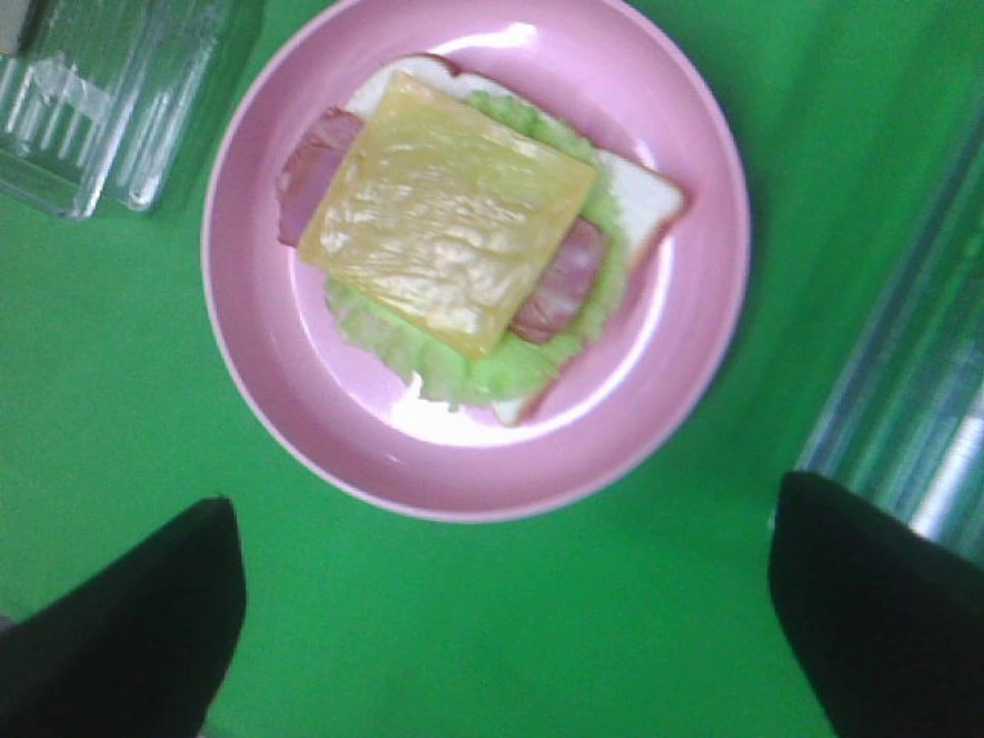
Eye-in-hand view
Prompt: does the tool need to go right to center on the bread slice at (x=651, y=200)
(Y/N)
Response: Y

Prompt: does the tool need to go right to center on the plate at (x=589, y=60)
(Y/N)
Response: Y

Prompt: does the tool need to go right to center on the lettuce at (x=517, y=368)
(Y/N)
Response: Y

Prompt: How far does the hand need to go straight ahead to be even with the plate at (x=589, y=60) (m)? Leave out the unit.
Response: 0.207

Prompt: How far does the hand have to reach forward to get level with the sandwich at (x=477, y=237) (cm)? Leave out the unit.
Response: 17.6

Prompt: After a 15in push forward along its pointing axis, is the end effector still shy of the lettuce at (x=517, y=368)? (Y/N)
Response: N

